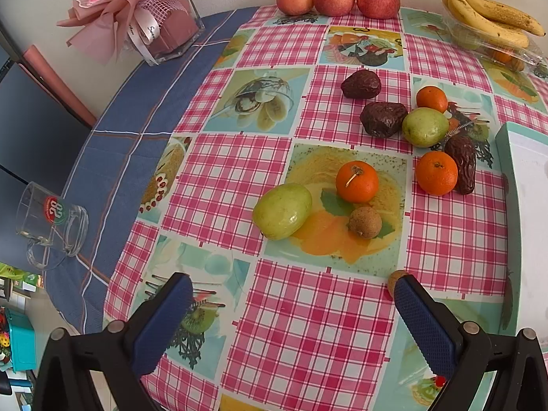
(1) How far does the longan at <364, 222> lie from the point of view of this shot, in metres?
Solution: Around 0.172 m.
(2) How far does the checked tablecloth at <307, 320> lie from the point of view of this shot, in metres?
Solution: Around 0.170 m.
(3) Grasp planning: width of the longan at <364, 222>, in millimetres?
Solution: Looks like 26 mm.
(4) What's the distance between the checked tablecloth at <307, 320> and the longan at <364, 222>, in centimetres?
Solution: I get 8.6 cm.
